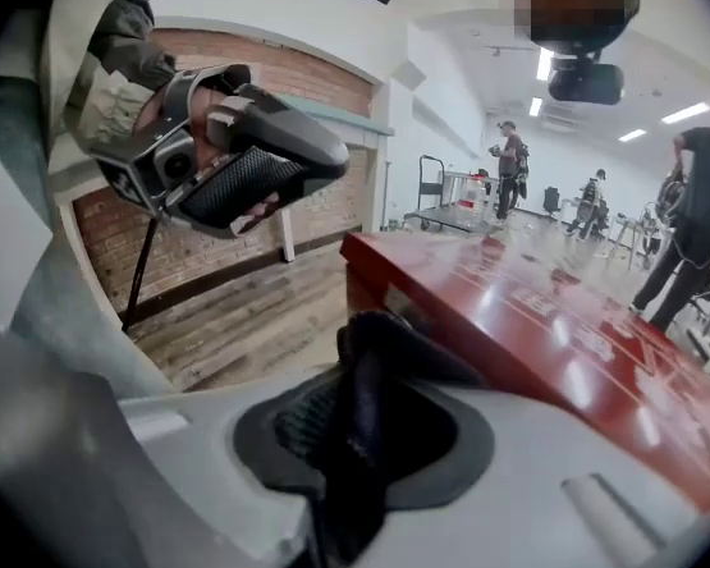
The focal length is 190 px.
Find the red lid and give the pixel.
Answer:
(559, 328)

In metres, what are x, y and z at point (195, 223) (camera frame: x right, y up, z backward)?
(-0.117, 0.042, -0.116)

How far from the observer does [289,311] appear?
88.7 cm

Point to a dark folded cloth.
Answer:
(375,372)

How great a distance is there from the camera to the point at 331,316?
2.839 ft

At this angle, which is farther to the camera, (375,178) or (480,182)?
(480,182)

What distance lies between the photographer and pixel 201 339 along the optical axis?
0.704 meters

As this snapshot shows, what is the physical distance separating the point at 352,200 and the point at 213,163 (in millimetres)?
1694

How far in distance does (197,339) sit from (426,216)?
2.112 meters

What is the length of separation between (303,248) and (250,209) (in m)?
1.373

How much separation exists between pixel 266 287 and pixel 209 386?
61.3cm

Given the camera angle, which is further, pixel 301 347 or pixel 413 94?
pixel 413 94

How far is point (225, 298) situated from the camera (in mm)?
949

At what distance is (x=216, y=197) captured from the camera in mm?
116

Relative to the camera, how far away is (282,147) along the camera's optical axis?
112mm

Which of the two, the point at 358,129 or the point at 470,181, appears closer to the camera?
the point at 358,129

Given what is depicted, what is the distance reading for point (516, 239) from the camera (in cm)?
197.4

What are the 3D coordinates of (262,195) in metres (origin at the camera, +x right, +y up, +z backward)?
(-0.069, 0.065, -0.128)

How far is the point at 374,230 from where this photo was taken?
0.735 meters
